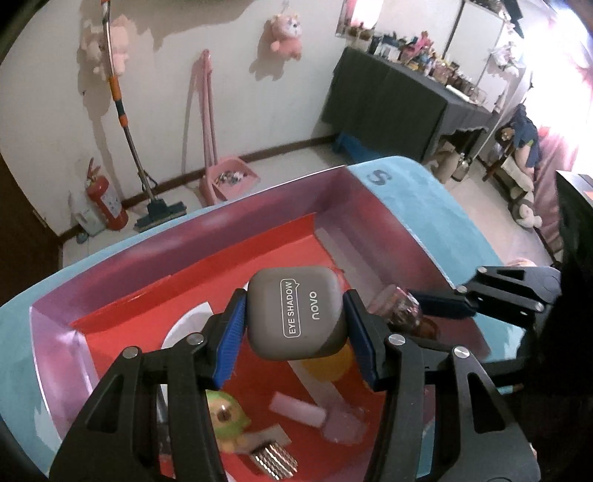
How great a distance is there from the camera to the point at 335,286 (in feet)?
0.368

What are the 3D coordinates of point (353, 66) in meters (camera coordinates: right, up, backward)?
(0.320, 0.933, -0.970)

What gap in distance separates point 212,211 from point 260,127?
46.74 inches

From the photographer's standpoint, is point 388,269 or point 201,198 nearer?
point 388,269

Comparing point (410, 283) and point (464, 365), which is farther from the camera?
point (410, 283)

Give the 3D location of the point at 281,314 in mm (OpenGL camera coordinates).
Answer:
(-6, -36, -101)

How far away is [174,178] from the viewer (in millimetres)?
1095

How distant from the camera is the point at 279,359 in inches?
3.78

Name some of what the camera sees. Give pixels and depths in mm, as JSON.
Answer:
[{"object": "table", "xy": [426, 208], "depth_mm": 296}]

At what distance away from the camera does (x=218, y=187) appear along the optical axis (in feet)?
3.588

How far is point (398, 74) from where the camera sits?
792mm

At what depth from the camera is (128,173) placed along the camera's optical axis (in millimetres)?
885

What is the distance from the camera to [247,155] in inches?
50.57

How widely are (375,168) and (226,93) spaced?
91.6 cm

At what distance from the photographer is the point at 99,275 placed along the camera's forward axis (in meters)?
0.119

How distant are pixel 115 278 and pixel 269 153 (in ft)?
4.427

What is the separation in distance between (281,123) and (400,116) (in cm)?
67.5

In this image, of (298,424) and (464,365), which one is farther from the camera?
(298,424)
